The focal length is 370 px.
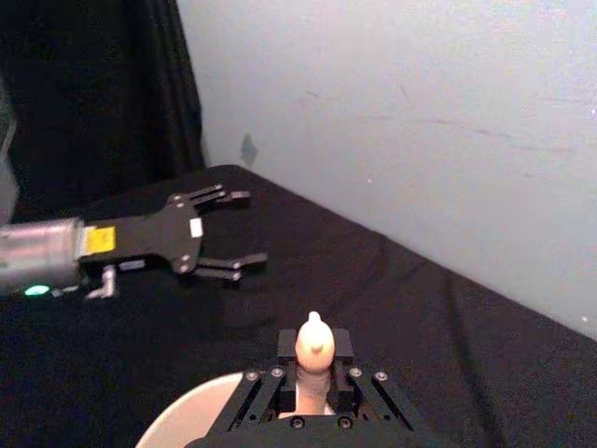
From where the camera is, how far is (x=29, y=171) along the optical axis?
74.6 centimetres

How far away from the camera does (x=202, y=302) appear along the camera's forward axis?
0.432 metres

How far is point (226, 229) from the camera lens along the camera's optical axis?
584mm

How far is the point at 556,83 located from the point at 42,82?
0.837 metres

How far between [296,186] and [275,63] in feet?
0.689

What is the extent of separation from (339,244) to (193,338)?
0.770ft

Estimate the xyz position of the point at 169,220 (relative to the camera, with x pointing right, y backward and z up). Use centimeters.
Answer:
(-11.1, -32.0, 0.3)

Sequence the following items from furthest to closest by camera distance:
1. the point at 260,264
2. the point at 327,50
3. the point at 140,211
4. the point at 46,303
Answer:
the point at 140,211
the point at 327,50
the point at 46,303
the point at 260,264

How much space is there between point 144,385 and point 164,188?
480 mm

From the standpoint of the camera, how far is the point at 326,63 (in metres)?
0.512

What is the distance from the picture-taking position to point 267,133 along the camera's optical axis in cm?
69.1

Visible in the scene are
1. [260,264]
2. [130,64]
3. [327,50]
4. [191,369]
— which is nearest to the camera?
[260,264]

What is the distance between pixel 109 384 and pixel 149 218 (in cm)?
16.0

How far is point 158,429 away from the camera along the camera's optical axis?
0.748 ft

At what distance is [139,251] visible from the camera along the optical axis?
0.972ft

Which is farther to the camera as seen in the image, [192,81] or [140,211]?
[192,81]

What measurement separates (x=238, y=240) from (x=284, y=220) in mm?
84

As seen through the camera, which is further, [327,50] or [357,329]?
[327,50]

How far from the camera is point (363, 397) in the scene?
0.123 metres

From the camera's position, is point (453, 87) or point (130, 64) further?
point (130, 64)

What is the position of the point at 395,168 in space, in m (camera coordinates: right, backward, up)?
(0.130, -0.481, 0.073)

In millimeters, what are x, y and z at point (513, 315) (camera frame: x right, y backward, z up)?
(227, -381, -96)

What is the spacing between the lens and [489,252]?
41.7cm
